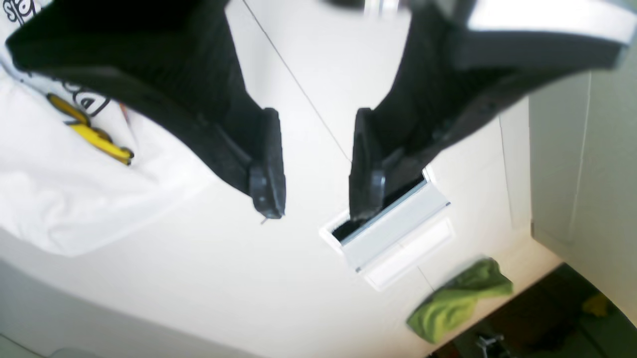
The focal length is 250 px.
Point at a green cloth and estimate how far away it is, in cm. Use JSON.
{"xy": [458, 300], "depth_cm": 67.2}
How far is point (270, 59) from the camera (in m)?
0.292
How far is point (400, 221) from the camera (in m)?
0.500
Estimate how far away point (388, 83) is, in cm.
36.2
